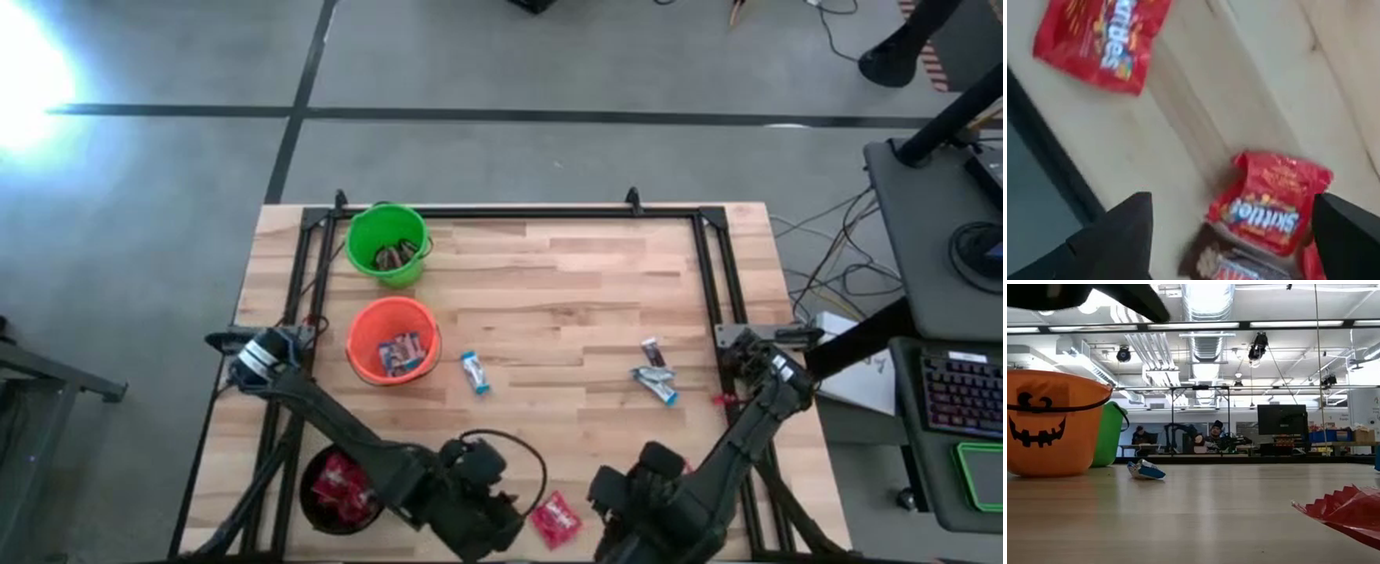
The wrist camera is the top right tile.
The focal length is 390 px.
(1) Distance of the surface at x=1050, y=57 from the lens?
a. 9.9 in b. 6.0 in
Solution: a
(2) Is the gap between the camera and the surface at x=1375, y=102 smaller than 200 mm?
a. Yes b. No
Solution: b
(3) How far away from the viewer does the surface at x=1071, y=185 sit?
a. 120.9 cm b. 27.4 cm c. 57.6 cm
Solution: b
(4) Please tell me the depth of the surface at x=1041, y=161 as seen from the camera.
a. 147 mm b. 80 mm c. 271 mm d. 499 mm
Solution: c
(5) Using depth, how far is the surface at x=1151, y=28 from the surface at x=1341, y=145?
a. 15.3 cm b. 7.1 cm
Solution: a
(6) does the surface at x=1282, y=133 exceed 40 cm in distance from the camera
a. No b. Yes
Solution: a
